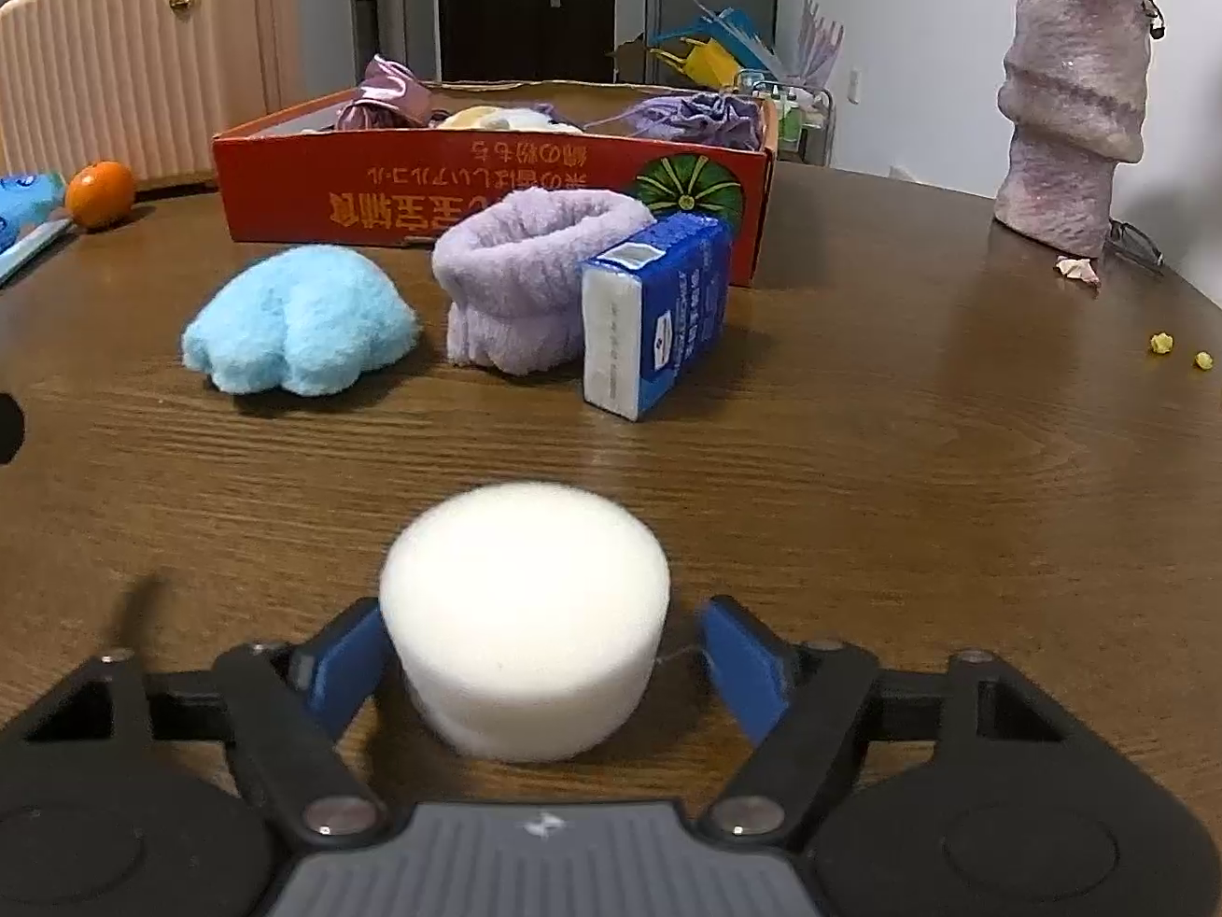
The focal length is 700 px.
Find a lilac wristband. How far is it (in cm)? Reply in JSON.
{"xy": [506, 269], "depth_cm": 23.1}
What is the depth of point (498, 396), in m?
0.251
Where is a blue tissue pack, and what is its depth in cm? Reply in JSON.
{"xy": [651, 294], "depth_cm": 21.1}
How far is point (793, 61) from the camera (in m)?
2.154
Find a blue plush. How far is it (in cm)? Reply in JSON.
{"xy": [309, 319], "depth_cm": 23.9}
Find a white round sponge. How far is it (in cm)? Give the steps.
Position in the image: (522, 598)
Endpoints: (385, 622), (664, 622)
Apparent size = 664 − 385 = 279 px
Actual size ≈ 4.9 cm
Depth = focal length × actual size ÷ apparent size = 700 × 4.9 ÷ 279 = 12.3 cm
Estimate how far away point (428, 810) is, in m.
0.057
